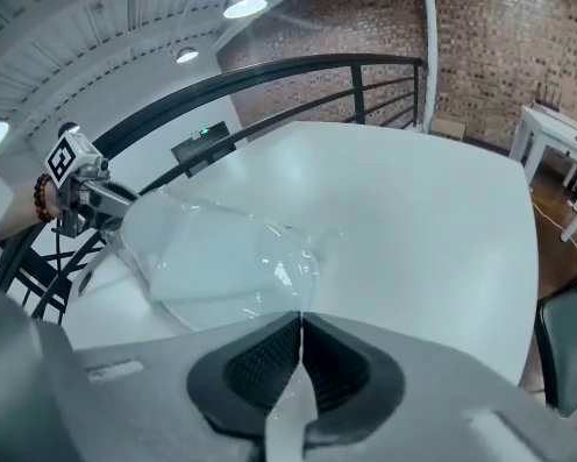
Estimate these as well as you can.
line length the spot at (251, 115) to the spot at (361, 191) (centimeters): 534.5
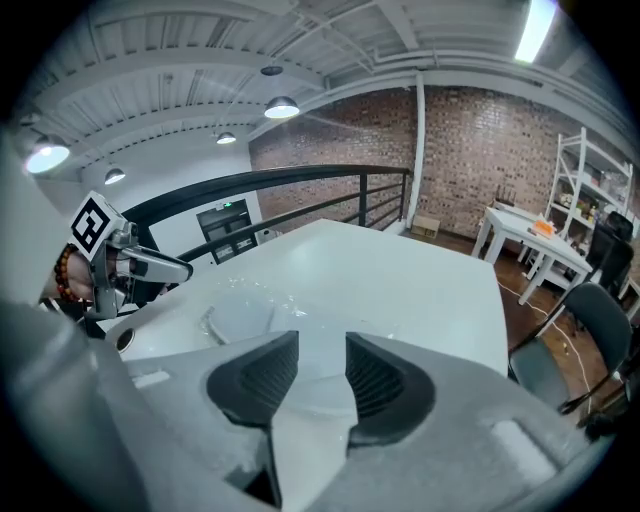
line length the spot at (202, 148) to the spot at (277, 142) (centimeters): 220.1
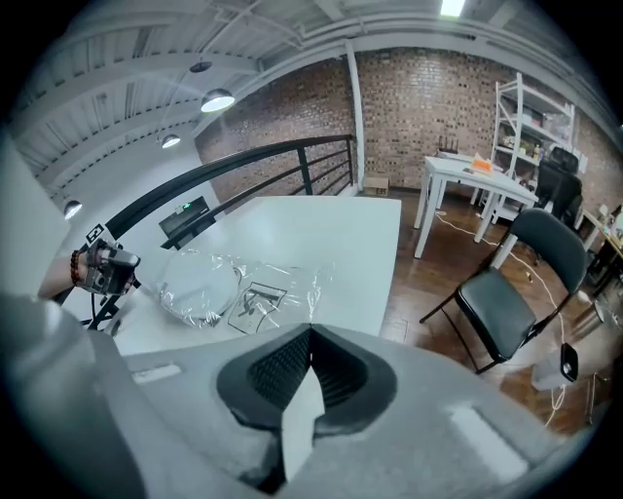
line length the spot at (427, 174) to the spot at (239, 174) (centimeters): 431.4
